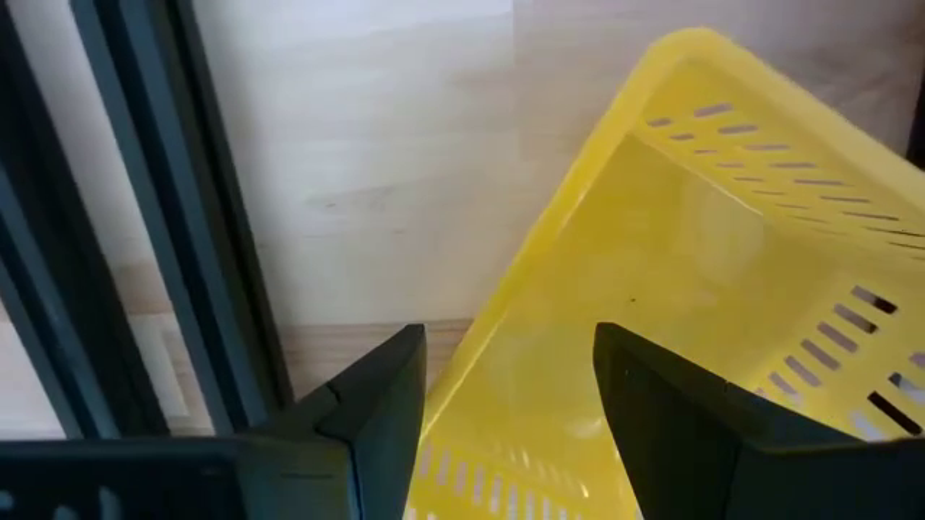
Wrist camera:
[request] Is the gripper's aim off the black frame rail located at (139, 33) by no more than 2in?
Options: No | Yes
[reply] No
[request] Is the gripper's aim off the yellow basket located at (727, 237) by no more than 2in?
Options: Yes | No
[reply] No
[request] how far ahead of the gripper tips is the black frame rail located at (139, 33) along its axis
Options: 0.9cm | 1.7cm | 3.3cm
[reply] 3.3cm
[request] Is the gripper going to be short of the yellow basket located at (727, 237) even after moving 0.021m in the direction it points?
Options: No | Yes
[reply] Yes
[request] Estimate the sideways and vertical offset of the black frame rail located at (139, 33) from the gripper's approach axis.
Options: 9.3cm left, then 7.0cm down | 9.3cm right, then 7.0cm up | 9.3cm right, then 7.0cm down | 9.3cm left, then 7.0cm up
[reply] 9.3cm left, then 7.0cm up
